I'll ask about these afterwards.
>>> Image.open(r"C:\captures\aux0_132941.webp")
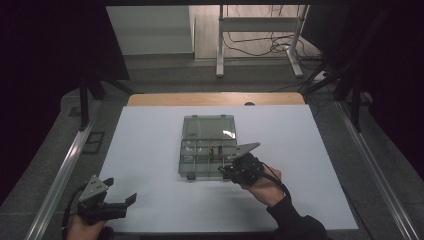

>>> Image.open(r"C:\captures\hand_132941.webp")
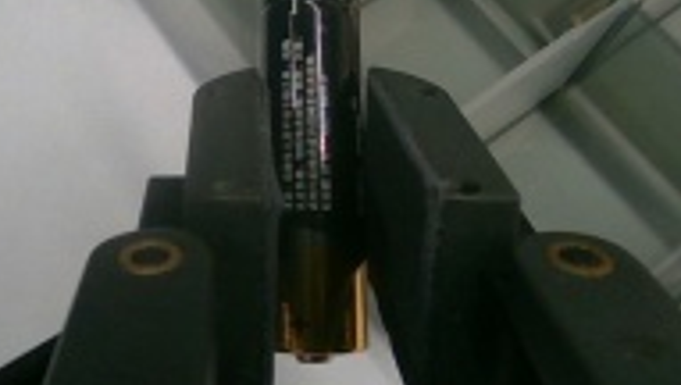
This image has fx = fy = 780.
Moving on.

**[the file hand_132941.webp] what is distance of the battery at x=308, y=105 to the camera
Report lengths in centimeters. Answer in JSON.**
{"answer_cm": 10.1}

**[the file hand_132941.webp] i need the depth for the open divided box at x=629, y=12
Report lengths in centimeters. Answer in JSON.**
{"answer_cm": 16.3}

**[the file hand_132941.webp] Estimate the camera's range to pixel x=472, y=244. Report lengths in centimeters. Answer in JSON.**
{"answer_cm": 7.8}

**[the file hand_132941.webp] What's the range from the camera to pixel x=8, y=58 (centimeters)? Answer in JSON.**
{"answer_cm": 19.3}

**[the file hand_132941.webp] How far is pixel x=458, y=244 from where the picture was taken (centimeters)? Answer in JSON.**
{"answer_cm": 7.8}

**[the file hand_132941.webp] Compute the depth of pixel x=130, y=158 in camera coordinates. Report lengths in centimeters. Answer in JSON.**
{"answer_cm": 18.8}

